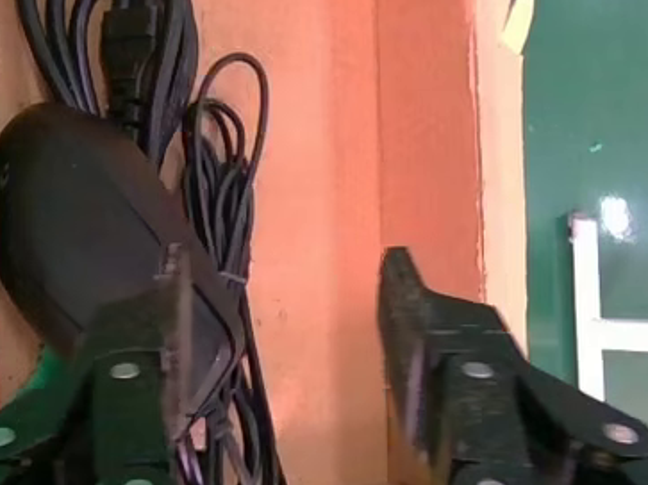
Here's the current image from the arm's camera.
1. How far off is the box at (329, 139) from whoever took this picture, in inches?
13.0
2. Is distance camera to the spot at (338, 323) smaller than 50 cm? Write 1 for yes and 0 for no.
1
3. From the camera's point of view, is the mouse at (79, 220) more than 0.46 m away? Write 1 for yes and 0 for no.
0
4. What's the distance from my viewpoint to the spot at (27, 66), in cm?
24.9
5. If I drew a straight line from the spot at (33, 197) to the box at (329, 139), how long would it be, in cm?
14.8
